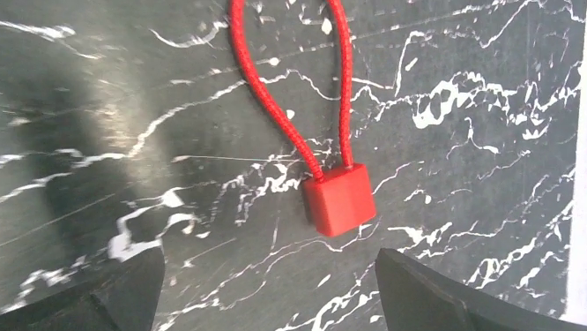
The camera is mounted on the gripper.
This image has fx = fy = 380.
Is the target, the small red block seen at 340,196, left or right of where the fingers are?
The small red block seen at 340,196 lies to the gripper's right.
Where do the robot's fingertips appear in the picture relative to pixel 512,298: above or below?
In the picture, the robot's fingertips are above pixel 512,298.
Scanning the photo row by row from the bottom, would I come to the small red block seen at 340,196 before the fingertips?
No.
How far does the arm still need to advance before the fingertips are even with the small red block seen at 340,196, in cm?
The fingertips would draw even with the small red block seen at 340,196 after a forward move of 5.2 cm.
